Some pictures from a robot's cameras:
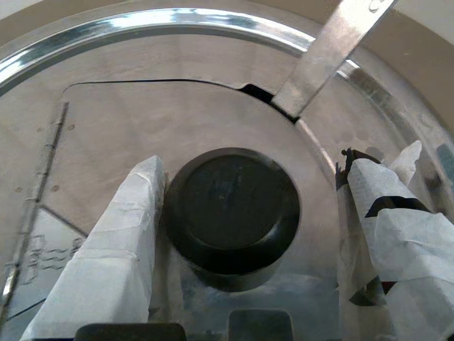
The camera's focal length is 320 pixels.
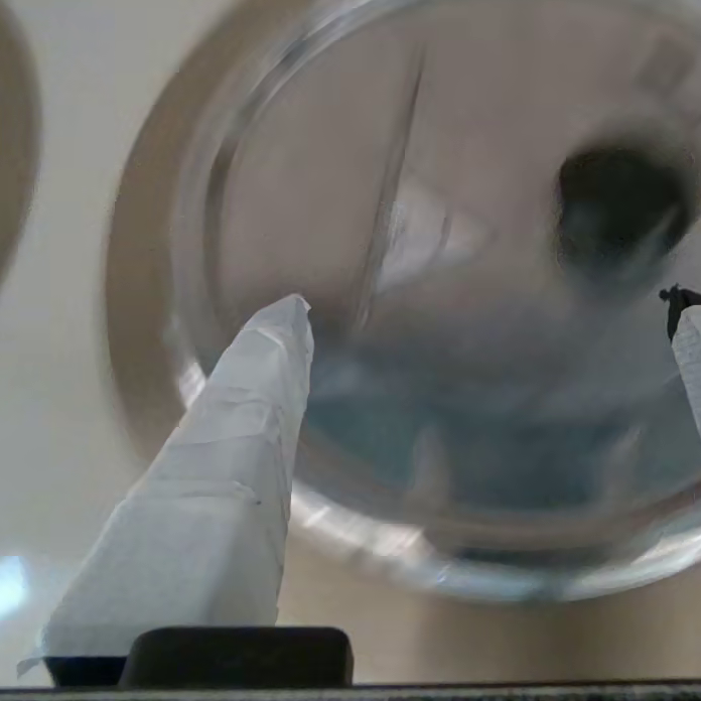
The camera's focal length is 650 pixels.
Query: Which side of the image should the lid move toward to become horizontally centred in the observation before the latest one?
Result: Right.
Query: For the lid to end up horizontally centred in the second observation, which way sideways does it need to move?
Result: Left.
